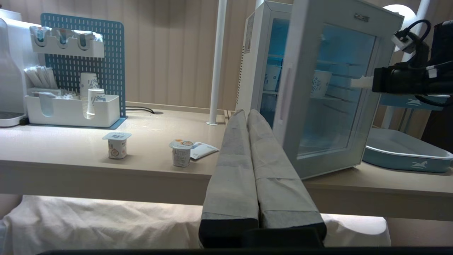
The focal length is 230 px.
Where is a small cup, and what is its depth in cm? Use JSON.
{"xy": [181, 146], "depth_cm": 63.3}
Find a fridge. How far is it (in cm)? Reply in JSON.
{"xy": [313, 49], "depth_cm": 49.0}
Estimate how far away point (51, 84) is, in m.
0.859
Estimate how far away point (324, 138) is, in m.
0.682
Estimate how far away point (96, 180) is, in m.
0.609
